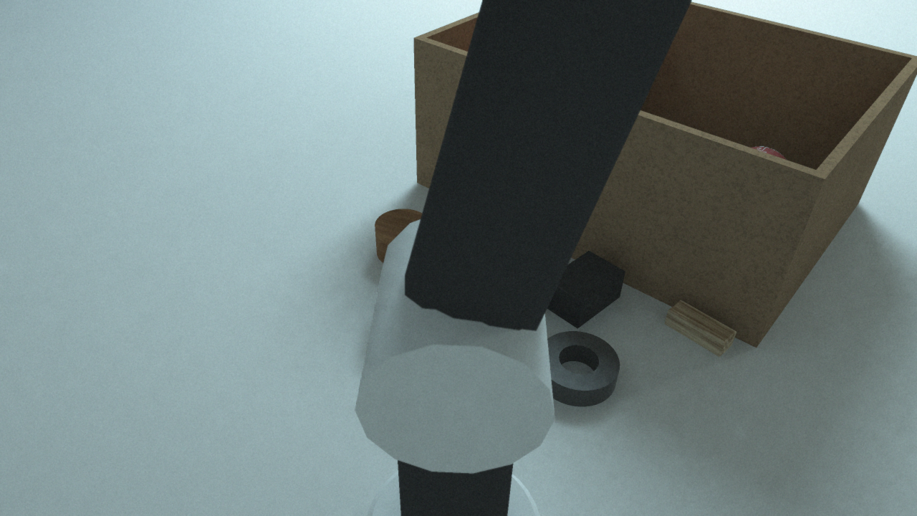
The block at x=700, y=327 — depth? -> Approx. 58.5 cm.
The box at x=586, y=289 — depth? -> Approx. 60.1 cm.
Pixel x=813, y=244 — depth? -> Approx. 60.2 cm.
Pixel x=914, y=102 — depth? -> Approx. 98.4 cm.
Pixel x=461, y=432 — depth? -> Approx. 29.4 cm.
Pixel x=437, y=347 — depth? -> Approx. 26.3 cm.
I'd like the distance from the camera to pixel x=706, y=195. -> Approx. 55.6 cm.
